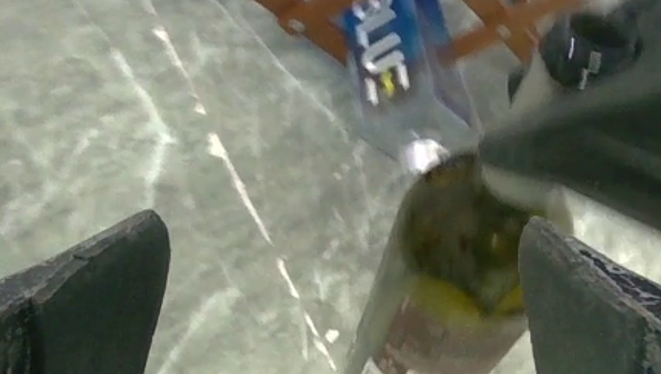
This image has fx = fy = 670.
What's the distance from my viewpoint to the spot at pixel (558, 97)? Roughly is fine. 7in, roughly.
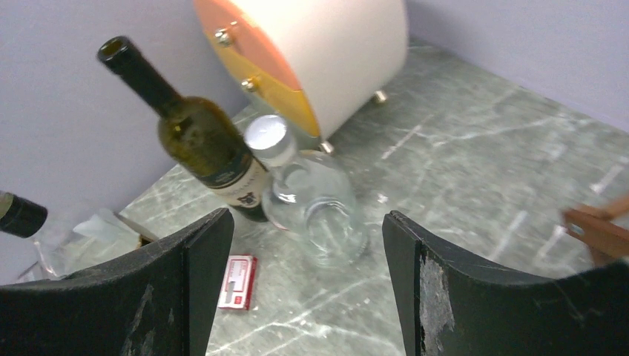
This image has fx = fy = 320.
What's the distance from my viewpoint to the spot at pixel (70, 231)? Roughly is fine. 11in, roughly.
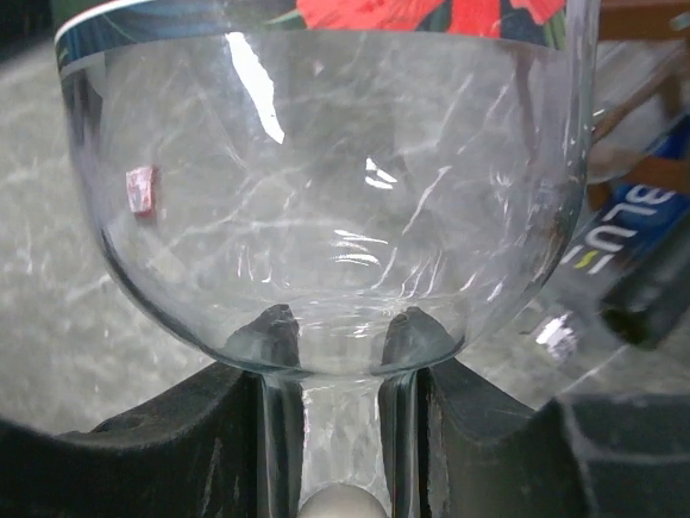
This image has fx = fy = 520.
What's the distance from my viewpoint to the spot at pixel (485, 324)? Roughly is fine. 4in, roughly.
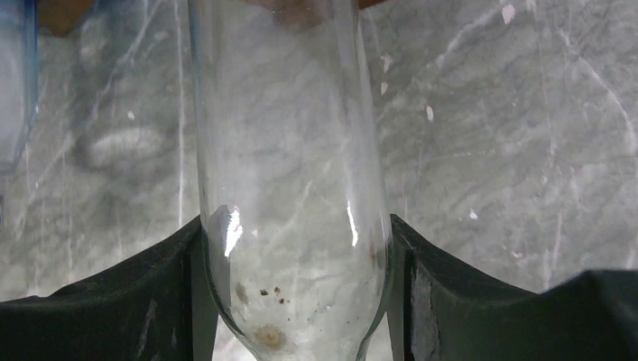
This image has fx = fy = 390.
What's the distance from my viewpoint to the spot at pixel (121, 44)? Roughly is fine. 10in, roughly.
